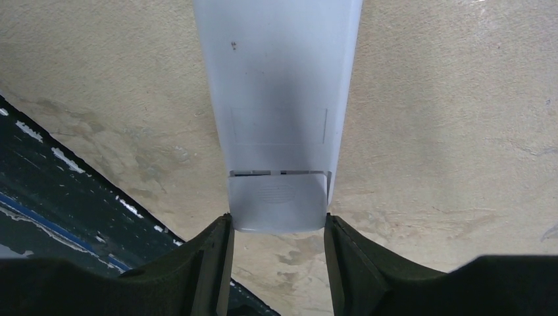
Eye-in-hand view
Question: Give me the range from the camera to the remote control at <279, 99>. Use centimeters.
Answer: 10.9

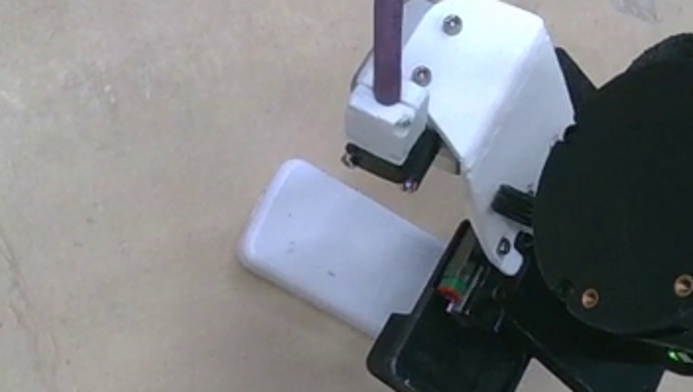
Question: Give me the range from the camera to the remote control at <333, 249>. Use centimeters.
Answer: 37.0

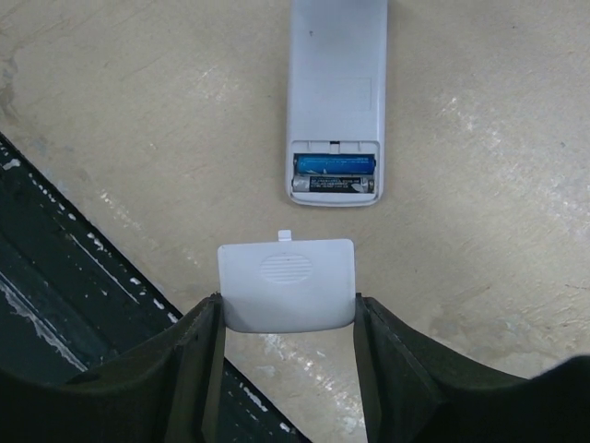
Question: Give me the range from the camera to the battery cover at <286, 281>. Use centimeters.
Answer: 14.2

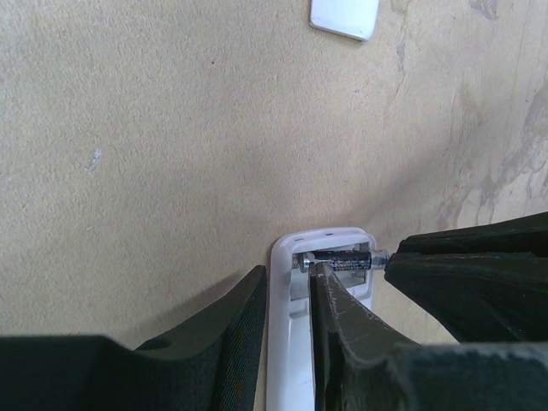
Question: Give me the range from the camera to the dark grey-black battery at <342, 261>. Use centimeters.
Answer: 16.5

